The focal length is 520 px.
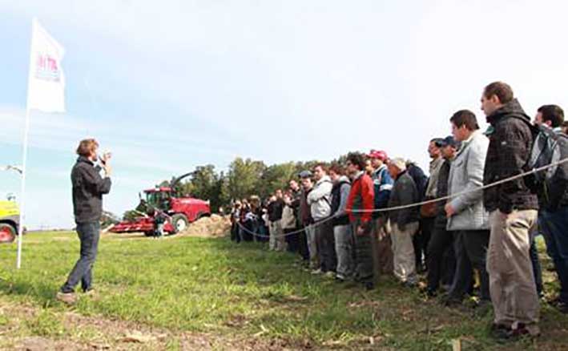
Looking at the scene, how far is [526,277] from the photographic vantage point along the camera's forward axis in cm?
385

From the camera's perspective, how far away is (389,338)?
4184 mm

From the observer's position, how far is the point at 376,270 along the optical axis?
7.11 m

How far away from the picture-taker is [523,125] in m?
3.94

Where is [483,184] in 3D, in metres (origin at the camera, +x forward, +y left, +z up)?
(4.26, -1.62, -0.07)

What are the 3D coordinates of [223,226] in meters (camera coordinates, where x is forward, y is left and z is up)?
(28.88, 3.35, -2.80)

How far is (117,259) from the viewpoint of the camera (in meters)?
11.8

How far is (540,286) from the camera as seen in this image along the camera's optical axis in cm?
535

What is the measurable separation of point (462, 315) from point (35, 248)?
14645 millimetres

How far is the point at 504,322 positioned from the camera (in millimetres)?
3961

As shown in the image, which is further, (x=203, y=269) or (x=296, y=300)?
(x=203, y=269)

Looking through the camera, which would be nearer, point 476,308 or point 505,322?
point 505,322

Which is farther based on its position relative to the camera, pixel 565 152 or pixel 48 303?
pixel 48 303

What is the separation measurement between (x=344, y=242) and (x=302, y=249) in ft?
12.9

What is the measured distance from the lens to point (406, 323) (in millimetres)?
4719

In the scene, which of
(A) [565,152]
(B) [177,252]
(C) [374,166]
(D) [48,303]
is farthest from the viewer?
(B) [177,252]

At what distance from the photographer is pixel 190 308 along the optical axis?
209 inches

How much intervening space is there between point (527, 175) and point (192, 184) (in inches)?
2381

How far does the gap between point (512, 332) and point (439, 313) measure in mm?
1189

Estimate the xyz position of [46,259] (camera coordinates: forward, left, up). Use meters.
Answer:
(11.66, 5.28, -1.86)

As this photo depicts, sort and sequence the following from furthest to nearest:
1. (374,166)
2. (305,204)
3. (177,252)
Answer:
(177,252) > (305,204) > (374,166)

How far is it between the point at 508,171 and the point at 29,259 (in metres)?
10.9

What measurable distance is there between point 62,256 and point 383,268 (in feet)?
27.1
